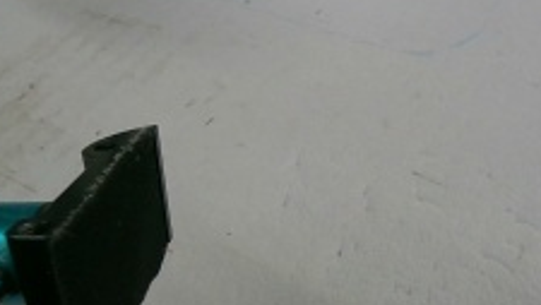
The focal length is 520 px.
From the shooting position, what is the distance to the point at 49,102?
232 mm

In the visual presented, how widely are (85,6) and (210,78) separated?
97mm

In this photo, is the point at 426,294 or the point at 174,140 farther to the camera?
the point at 174,140

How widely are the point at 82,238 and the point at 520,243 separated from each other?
0.135 m

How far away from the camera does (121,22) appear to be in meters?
0.269

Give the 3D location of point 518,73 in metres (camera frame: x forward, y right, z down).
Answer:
(0.213, 0.104, -0.033)

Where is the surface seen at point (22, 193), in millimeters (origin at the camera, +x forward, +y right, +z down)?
(197, -89, 15)

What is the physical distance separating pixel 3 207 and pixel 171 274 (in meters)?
0.086

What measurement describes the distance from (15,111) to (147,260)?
160 mm

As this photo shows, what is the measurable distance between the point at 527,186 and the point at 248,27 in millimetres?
147

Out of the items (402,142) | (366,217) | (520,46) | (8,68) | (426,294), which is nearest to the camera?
(426,294)

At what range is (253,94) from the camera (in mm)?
221

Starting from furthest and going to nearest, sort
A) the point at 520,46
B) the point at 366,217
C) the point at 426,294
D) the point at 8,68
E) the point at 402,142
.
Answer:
1. the point at 8,68
2. the point at 520,46
3. the point at 402,142
4. the point at 366,217
5. the point at 426,294

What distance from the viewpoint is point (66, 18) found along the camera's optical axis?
277mm

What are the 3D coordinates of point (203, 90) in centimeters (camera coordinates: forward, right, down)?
(22.7, -2.8, -2.6)

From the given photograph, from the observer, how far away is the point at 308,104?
0.213 metres

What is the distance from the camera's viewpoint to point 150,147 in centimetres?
10.3

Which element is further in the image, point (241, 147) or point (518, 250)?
point (241, 147)

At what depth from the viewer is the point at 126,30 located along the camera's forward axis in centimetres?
26.4

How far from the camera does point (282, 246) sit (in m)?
0.168

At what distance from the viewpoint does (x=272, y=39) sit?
0.247 meters

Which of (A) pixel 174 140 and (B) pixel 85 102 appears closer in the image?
(A) pixel 174 140

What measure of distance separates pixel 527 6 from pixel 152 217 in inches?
8.75
